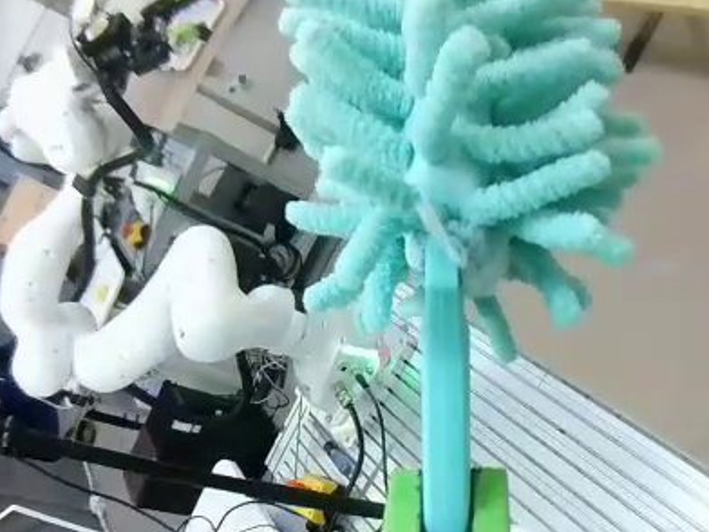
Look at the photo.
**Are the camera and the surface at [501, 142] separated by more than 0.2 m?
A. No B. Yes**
A.

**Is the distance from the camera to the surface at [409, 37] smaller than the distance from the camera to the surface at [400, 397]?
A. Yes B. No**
A.

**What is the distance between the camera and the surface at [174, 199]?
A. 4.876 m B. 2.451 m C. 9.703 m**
B.

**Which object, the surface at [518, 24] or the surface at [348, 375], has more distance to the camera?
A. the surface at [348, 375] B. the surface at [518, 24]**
A.

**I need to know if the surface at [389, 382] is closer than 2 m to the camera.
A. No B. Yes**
B.

